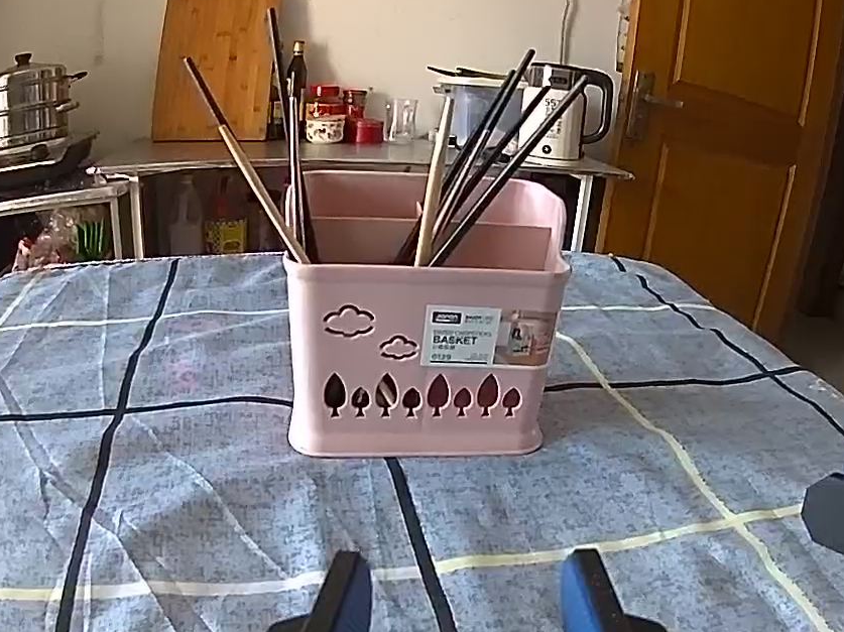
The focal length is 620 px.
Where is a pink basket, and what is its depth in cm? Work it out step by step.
Pixel: (406, 363)
Opposite edges: (290, 313), (558, 313)
Span in pixels = 558 - 290 = 268 px
Physical span ~ 13.7 cm
Depth = focal length * physical span / span in pixels = 620 * 13.7 / 268 = 31.7 cm
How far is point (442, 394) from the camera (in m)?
0.336
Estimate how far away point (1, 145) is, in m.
0.991
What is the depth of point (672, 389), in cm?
44.3
